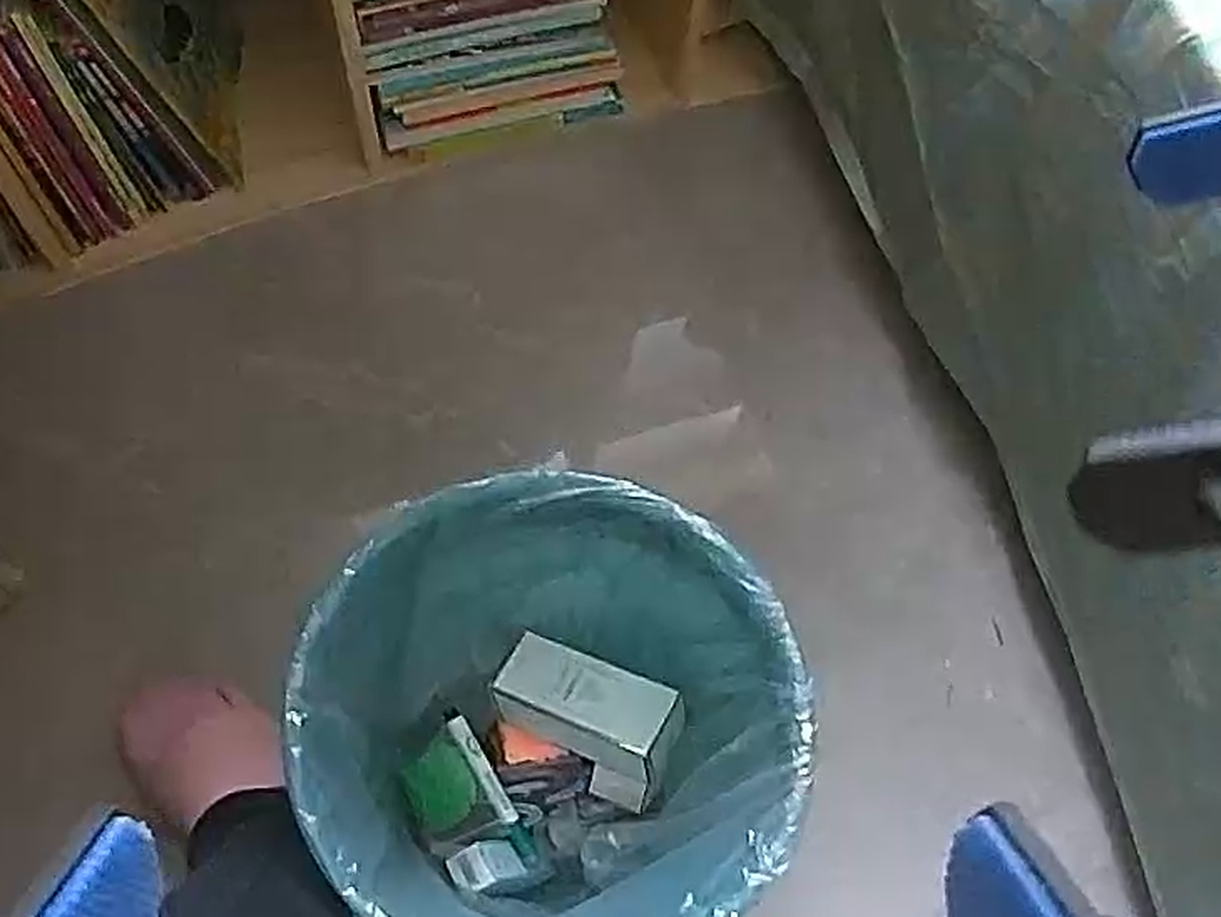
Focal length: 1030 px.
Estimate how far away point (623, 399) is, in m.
0.81
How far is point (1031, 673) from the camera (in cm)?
74.6
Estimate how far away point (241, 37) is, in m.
0.91
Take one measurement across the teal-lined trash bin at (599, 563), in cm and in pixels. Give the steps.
Real size ~ 24.5 cm
Edge pixels: (297, 815), (799, 647)
Size in the image = sqrt((799 - 297)**2 + (815 - 647)**2) = 529 px
